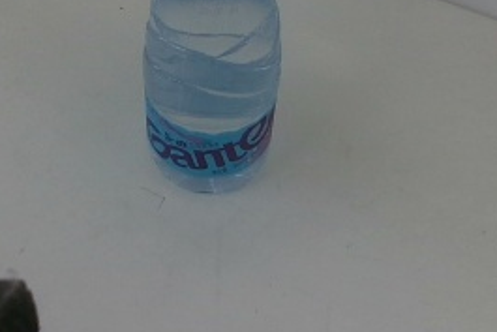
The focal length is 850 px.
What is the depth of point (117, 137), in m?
0.461
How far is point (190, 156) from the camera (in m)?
0.417
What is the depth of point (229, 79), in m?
0.379
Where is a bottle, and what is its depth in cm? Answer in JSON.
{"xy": [212, 45], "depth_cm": 36.1}
